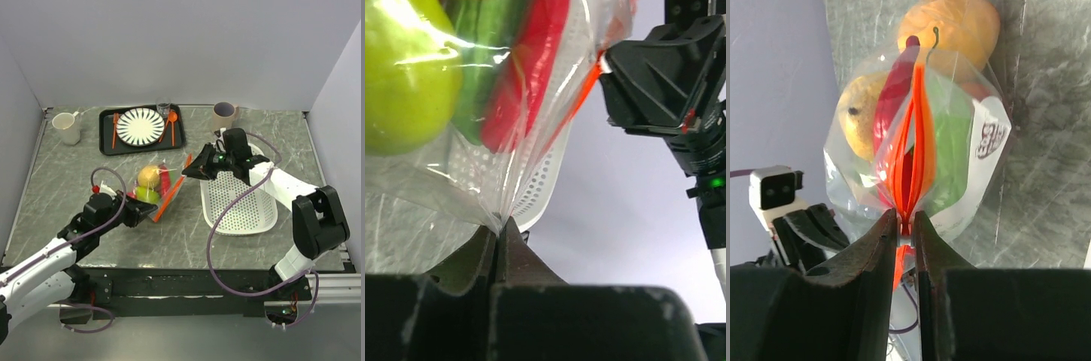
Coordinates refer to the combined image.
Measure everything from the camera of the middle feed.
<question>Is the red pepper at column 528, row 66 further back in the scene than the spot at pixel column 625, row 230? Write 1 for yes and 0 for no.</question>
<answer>0</answer>
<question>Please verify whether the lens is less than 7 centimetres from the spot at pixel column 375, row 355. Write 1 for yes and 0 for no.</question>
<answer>1</answer>
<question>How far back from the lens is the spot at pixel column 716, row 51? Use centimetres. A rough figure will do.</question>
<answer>27 centimetres</answer>
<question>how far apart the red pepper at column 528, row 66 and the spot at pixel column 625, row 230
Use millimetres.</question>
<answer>664 millimetres</answer>
